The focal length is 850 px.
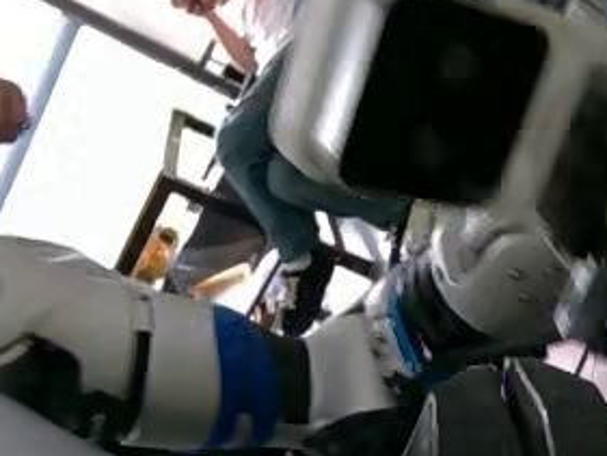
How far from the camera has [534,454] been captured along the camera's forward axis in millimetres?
72

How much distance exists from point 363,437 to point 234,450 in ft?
0.187

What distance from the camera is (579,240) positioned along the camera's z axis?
162 mm

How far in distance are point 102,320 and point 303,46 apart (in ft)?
0.639

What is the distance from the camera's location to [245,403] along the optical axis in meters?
0.352

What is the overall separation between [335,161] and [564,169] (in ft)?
0.155

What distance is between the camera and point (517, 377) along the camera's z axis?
0.275 feet

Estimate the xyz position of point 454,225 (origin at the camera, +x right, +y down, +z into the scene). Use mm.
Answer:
(55, 0, 304)

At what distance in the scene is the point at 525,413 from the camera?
7.8cm

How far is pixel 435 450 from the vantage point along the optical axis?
7.5 cm

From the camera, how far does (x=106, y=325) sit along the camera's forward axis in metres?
0.337

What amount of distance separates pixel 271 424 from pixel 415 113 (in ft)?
0.722

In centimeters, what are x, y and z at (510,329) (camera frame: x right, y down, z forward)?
(7.8, 3.8, 30.7)

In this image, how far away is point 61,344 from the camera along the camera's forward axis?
325 mm

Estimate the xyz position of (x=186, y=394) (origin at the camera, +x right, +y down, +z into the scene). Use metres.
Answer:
(-0.045, 0.067, 0.342)

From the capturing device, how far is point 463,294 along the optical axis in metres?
0.305

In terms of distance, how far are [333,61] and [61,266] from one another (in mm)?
220

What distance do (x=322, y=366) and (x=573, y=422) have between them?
0.303 meters
